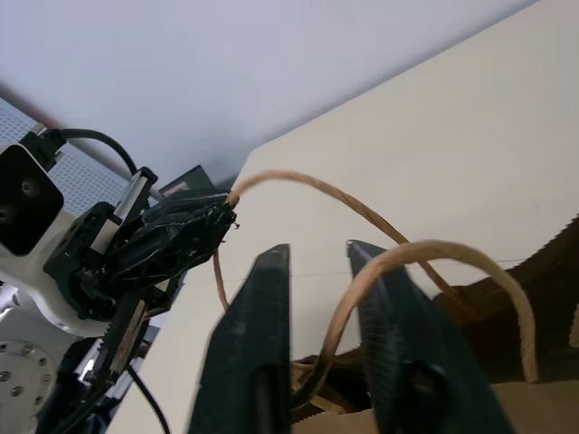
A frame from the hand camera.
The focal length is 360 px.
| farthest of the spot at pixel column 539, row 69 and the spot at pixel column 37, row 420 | the spot at pixel column 539, row 69 |
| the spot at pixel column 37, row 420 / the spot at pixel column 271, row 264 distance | 7.7 in |
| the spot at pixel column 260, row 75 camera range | 28.6 in |
